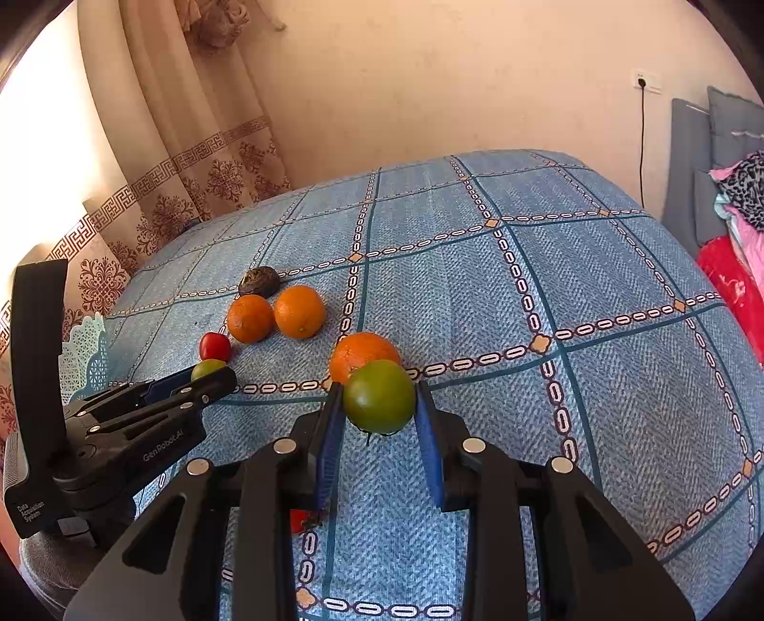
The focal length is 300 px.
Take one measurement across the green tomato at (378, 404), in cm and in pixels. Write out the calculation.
Real size ≈ 2.8 cm
Endpoints: (377, 433), (382, 360)
Size in pixels = sqrt((382 - 377)^2 + (433 - 360)^2) = 73 px
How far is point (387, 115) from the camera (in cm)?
86.4
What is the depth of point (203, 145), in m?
0.61
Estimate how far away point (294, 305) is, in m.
0.20
